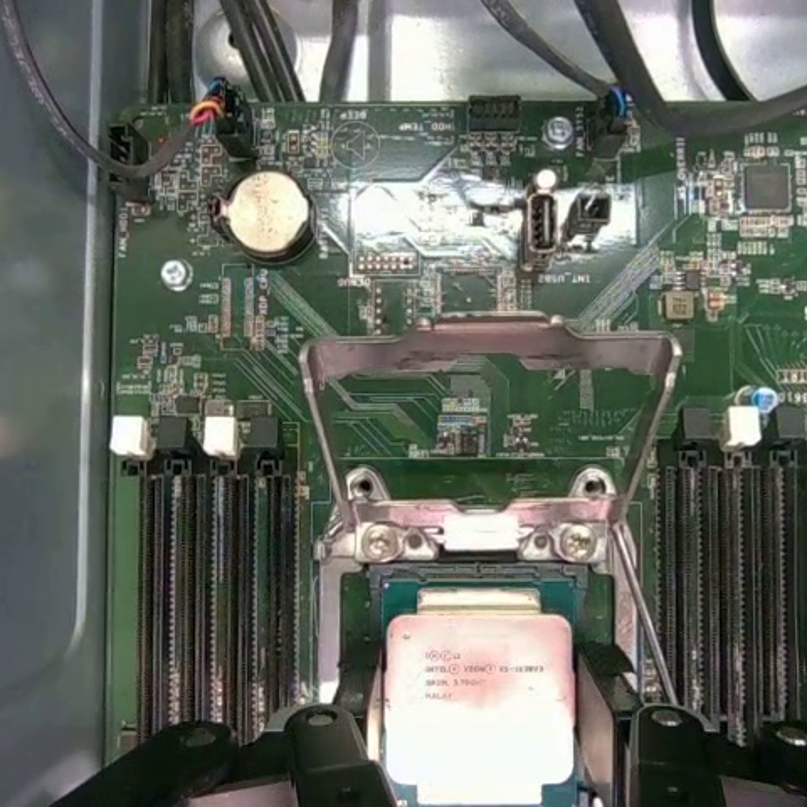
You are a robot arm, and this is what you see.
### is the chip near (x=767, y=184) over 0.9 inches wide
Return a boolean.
false

